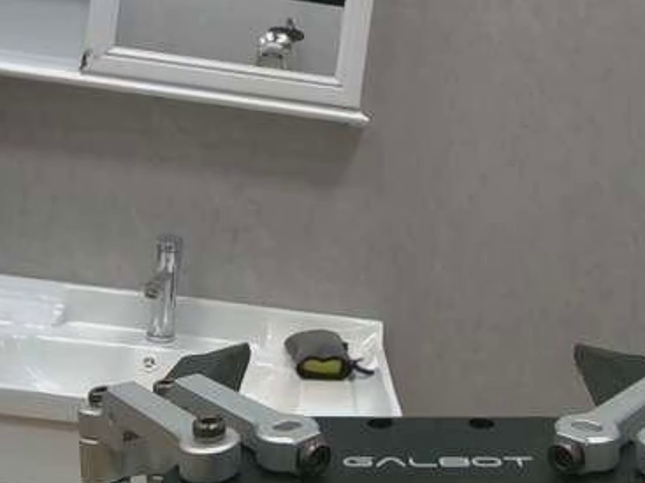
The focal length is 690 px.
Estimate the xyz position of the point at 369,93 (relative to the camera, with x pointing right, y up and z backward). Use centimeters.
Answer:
(8.9, 27.4, -125.0)

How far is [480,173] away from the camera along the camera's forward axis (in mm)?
1272

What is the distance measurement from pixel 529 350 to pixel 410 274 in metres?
0.277

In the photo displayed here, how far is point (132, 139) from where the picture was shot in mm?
1282

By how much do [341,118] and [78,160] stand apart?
503 mm

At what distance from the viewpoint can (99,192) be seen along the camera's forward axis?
129.4 cm

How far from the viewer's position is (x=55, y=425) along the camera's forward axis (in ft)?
2.857

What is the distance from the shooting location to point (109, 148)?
1.285 metres

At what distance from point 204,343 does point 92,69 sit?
513 mm

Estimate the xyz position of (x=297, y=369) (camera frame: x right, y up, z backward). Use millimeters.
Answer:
(-36, -204, -1119)

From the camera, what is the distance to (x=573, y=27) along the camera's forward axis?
1234 mm

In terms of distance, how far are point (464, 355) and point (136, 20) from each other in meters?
0.857

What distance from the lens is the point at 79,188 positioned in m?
1.294

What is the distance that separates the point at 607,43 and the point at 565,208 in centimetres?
32.4

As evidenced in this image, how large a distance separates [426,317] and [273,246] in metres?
0.319

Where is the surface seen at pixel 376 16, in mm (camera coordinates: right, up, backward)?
(101, 415, -1232)

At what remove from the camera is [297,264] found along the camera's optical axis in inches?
51.26

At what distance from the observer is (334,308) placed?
4.299 feet
